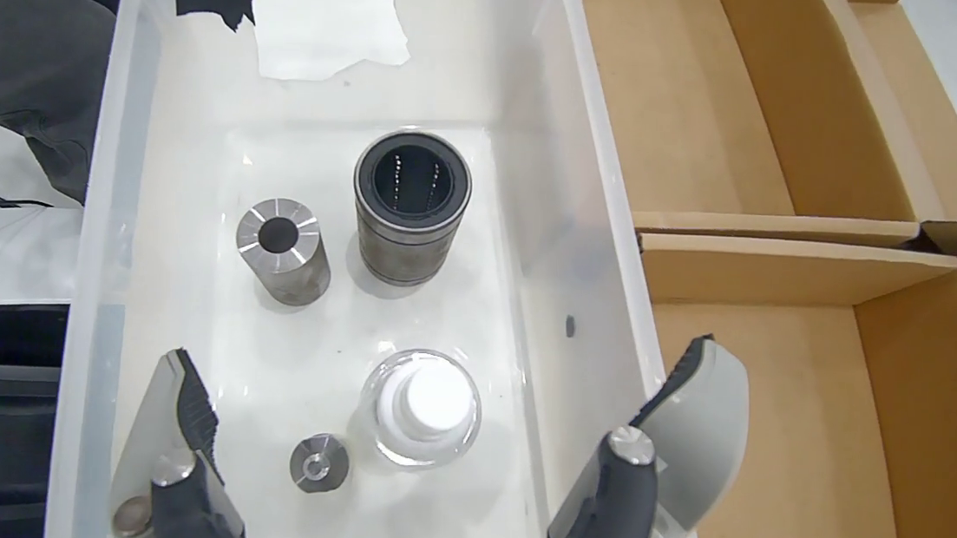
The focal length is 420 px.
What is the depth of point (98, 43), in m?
0.394
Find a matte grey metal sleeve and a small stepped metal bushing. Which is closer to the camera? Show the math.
Matte grey metal sleeve: pixel (281, 255), depth: about 18.9 cm
Small stepped metal bushing: pixel (318, 461), depth: about 16.7 cm
Compare the depths: 16.7 < 18.9
Closer to the camera: small stepped metal bushing
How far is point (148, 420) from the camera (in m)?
0.094
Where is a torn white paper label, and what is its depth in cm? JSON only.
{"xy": [331, 40], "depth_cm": 20.8}
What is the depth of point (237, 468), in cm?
21.3
